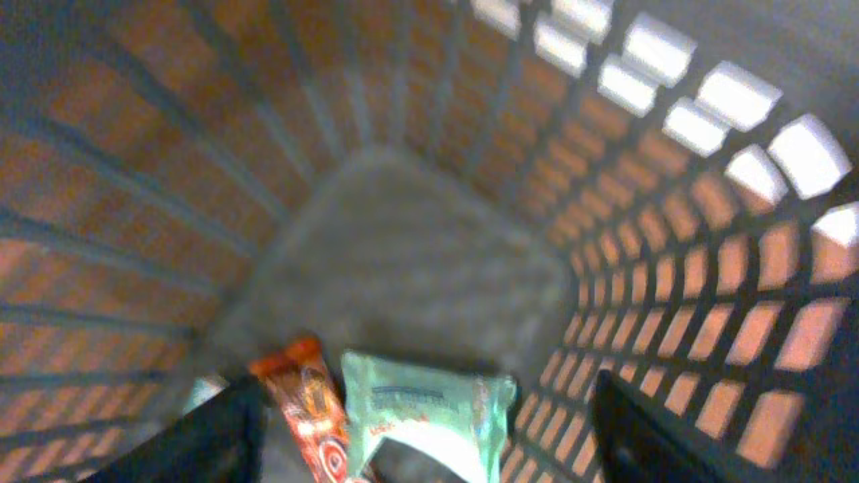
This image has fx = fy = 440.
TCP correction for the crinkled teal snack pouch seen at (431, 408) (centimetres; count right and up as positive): (+0.1, -18.0)
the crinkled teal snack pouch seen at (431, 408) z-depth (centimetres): 32.2
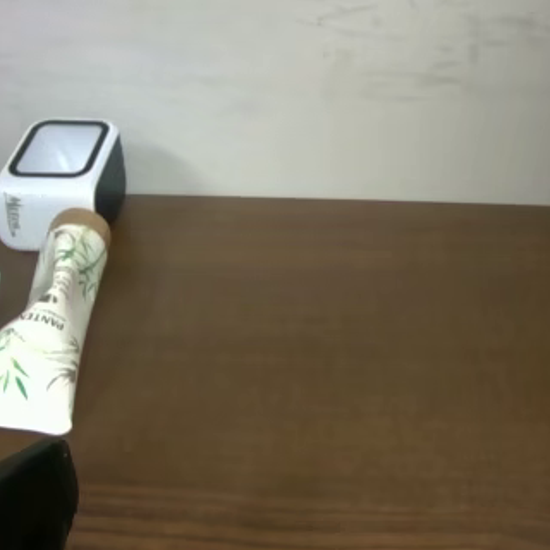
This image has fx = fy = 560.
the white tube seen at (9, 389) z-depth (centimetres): 31.0
